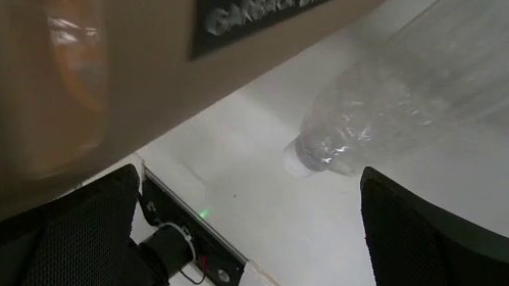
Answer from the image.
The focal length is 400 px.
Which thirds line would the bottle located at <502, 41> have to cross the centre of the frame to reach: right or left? left
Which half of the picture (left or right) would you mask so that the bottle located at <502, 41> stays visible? left
